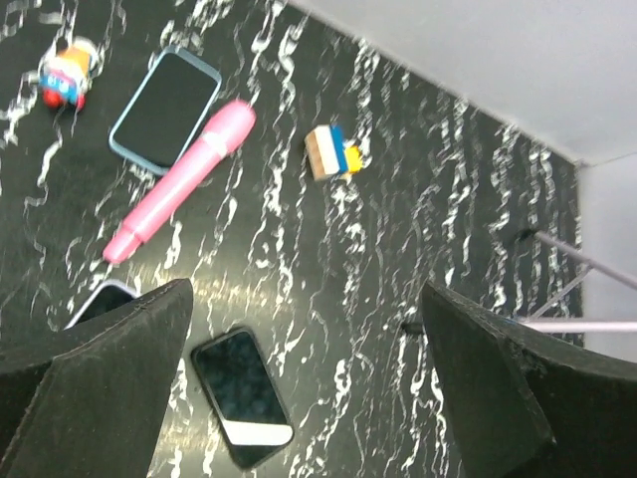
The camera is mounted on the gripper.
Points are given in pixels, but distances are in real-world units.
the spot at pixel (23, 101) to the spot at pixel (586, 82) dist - 81.7 cm
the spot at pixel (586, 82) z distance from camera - 65.3 cm
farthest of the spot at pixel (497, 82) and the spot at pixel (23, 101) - the spot at pixel (497, 82)
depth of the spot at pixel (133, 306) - 11.1 cm
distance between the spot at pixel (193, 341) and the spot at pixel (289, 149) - 27.7 cm
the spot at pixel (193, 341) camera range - 43.6 cm
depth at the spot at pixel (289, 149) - 53.6 cm
